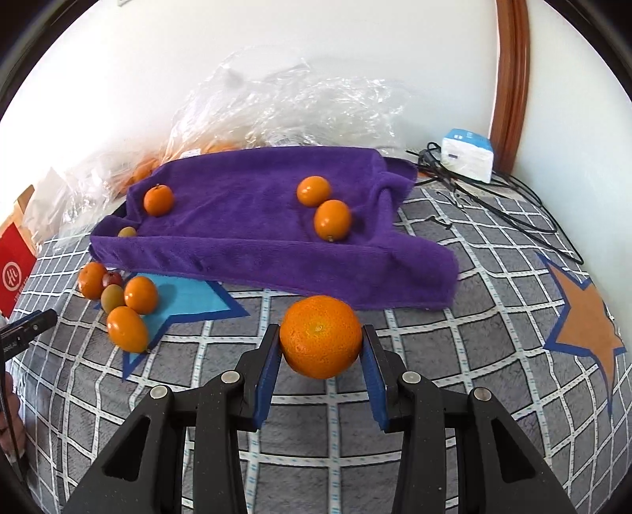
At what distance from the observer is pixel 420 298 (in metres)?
0.156

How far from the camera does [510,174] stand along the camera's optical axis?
1.310 feet

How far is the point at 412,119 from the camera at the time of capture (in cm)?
39.6

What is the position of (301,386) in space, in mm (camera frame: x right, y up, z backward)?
(-11, -66, -127)

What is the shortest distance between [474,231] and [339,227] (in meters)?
0.148

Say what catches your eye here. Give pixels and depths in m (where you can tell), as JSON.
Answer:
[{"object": "small red fruit", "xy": [111, 279], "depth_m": 0.166}, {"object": "purple towel", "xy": [253, 222], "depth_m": 0.227}, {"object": "small green-brown fruit", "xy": [127, 231]}, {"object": "orange star", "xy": [589, 324]}, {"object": "blue star", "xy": [190, 297], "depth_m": 0.175}]

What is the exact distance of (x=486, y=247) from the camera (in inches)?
7.73

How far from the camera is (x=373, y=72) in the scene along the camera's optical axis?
0.336 meters

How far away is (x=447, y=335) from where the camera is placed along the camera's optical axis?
0.140 metres

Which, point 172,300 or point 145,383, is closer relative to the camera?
point 145,383

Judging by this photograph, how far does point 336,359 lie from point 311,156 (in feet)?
0.896

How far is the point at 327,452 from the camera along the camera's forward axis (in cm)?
10.0

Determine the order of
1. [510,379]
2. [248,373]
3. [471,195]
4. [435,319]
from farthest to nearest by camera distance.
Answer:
[471,195] > [435,319] > [510,379] > [248,373]

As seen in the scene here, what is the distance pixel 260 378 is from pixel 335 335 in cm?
3.7

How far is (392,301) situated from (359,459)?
102mm

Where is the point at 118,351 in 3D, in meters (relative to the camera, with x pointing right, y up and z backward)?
(-0.158, -0.064, -0.133)

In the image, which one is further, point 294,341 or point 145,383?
point 145,383

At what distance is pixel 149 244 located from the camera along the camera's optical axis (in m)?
0.170
